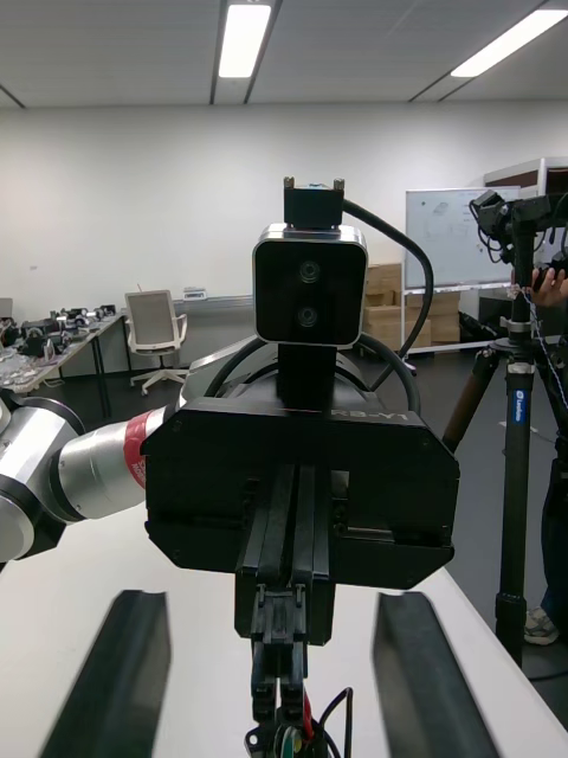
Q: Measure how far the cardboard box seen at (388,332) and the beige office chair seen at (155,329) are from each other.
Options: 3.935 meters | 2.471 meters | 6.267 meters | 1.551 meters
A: 2.471 meters
